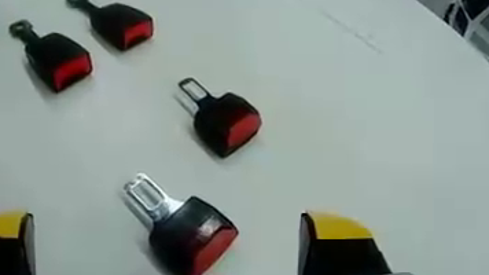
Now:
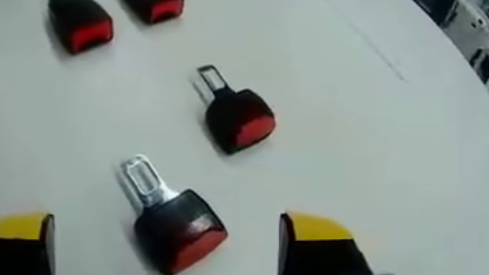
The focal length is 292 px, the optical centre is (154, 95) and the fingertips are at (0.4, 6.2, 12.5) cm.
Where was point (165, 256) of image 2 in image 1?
[182, 263]
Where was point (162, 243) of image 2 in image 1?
[175, 253]
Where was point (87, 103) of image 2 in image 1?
[80, 136]
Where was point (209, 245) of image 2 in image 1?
[222, 245]
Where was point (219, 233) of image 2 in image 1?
[229, 231]
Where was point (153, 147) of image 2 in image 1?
[150, 164]
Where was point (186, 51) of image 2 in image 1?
[164, 69]
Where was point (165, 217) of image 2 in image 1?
[174, 227]
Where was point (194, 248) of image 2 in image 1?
[208, 250]
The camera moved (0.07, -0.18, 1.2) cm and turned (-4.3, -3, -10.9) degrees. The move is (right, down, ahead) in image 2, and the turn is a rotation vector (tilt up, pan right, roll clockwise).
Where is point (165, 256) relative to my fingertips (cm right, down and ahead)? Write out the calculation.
In image 1: (182, 263)
Lens distortion: too large to triangulate
Estimated depth ≈ 16.9 cm
Right of the camera ≈ 0.7 cm
Down from the camera ≈ 10.4 cm
Offset = (right, down, depth) − fingertips = (0.7, 10.4, 16.9) − (0.4, 6.2, 12.5) = (0.3, 4.2, 4.4) cm
Would closing now pinch that exact spot? no
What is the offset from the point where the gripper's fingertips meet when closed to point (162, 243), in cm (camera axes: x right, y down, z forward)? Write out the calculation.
In image 1: (175, 253)
Lens distortion: too large to triangulate
Estimated depth ≈ 17.1 cm
Right of the camera ≈ 0.5 cm
Down from the camera ≈ 9.5 cm
Offset = (right, down, depth) − fingertips = (0.5, 9.5, 17.1) − (0.4, 6.2, 12.5) = (0.1, 3.3, 4.6) cm
Would closing now pinch that exact spot? no
